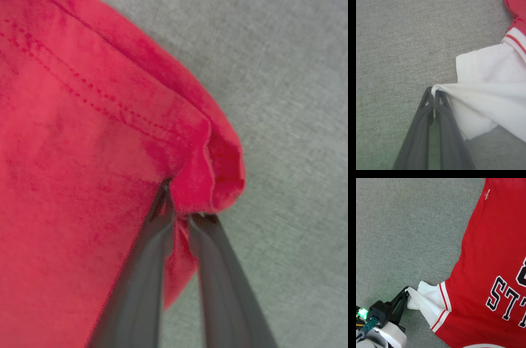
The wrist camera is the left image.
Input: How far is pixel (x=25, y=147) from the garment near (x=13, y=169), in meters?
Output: 0.011 meters
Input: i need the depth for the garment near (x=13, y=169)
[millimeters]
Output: 91 millimeters
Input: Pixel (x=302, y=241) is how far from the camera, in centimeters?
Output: 10.9 centimeters
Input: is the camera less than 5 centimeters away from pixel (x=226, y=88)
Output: no
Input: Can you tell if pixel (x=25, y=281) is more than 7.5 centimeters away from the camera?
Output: yes
